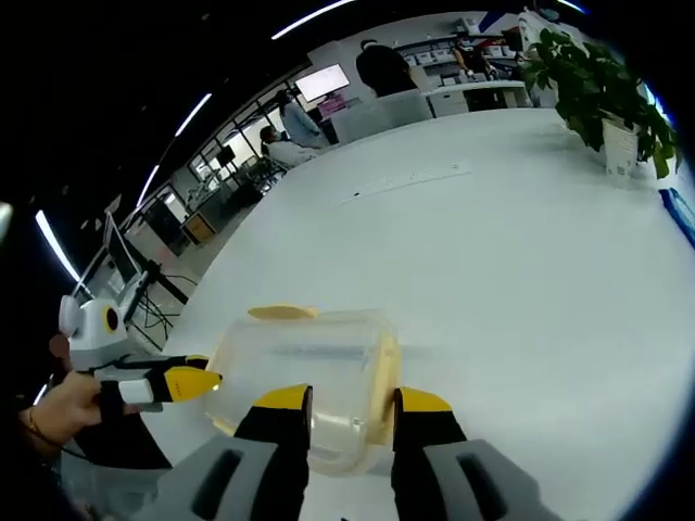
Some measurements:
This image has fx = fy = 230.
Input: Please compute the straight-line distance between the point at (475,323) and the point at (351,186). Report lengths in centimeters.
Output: approx. 43.4 centimeters
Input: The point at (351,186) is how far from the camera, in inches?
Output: approx. 20.0 inches
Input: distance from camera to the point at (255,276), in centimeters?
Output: approx. 41.2 centimeters
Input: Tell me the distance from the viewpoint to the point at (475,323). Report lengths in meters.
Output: approx. 0.175 meters
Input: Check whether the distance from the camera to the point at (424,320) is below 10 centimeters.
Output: nope
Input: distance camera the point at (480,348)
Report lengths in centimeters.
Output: approx. 15.8 centimeters
